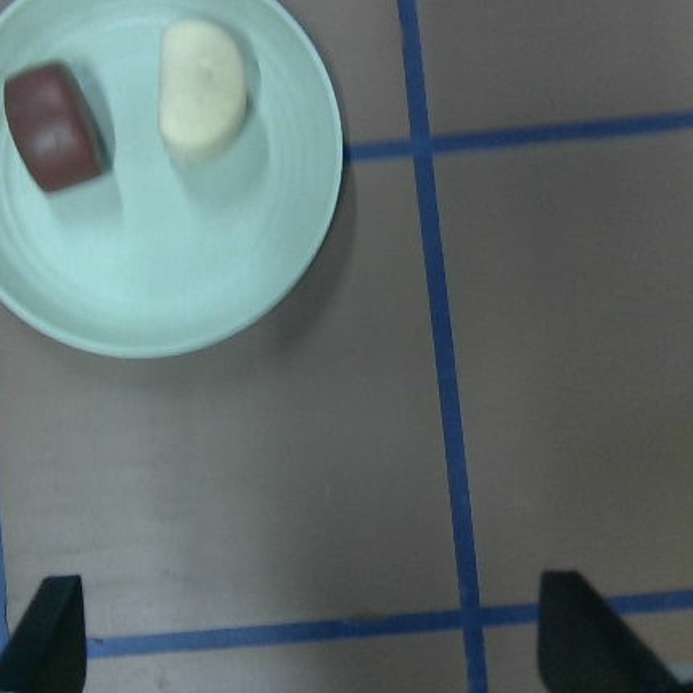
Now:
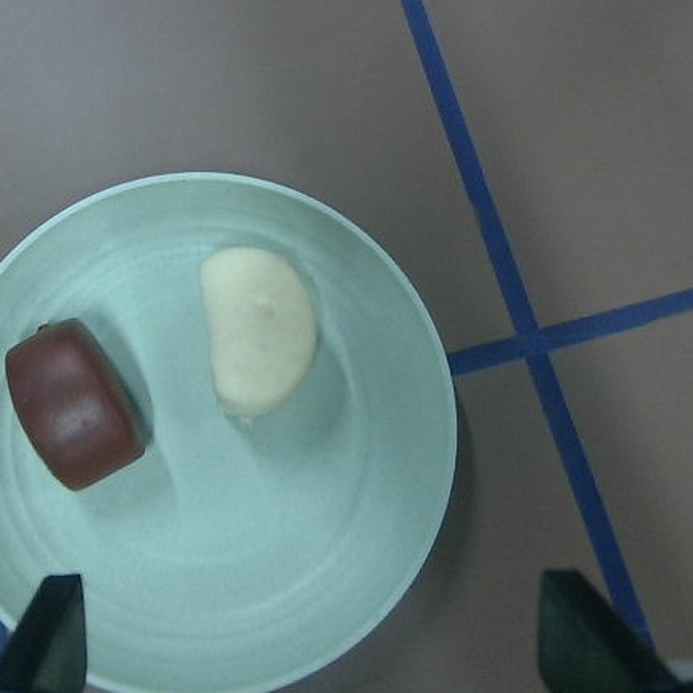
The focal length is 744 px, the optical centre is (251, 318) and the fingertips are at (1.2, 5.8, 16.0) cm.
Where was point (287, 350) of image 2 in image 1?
[218, 107]
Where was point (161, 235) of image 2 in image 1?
[141, 6]
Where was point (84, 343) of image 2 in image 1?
[66, 81]
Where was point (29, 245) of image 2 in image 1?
out of view
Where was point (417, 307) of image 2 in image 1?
[328, 95]
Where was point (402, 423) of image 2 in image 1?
[302, 187]
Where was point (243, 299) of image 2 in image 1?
[191, 61]
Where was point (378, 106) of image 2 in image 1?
out of view
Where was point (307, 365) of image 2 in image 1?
[234, 124]
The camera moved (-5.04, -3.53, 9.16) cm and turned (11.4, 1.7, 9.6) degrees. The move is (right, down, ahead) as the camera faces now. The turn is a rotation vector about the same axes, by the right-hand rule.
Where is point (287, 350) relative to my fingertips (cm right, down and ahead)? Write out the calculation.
Same point in image 1: (218, 107)
Lens distortion: small
With the camera's turn undone = (218, 107) rotated by (-11.4, -1.7, -9.6) degrees = (176, 269)
Shift in x = 176 - 287 = -111 px
Pixels from centre = 176 - 251 = -75 px
Depth = (focal length · move right - pixels from centre · move ahead) / shift = (744 · (-5.04) - (-75) · 9.16) / (-111) = (-3749.76 - (-687)) / (-111) = -3062.76 / (-111) = 27.6 cm
Right of the camera = (x - centre x) · depth / focal length = (287 - 251) · 27.6 / 744 = 1.3 cm
Down from the camera = (y - centre y) · depth / focal length = (350 - 318) · 27.6 / 744 = 1.2 cm
From the fingertips = (right, down, depth) - fingertips = (1.3, 1.2, 27.6) - (1.2, 5.8, 16.0) = (0.1, -4.6, 11.6) cm
Is that point where the fingertips would close? no
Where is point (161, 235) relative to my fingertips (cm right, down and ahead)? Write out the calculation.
Same point in image 1: (141, 6)
Lens distortion: small
With the camera's turn undone = (141, 6) rotated by (-11.4, -1.7, -9.6) degrees = (89, 190)
Shift in x = 89 - 161 = -72 px
Pixels from centre = 89 - 251 = -162 px
Depth = (focal length · move right - pixels from centre · move ahead) / shift = (744 · (-5.04) - (-162) · 9.16) / (-72) = (-3749.76 - (-1483.92)) / (-72) = -2265.84 / (-72) = 31.5 cm
Right of the camera = (x - centre x) · depth / focal length = (161 - 251) · 31.5 / 744 = -3.8 cm
Down from the camera = (y - centre y) · depth / focal length = (235 - 318) · 31.5 / 744 = -3.5 cm
From the fingertips = (right, down, depth) - fingertips = (-3.8, -3.5, 31.5) - (1.2, 5.8, 16.0) = (-5.0, -9.3, 15.5) cm
Is that point where the fingertips would close? no
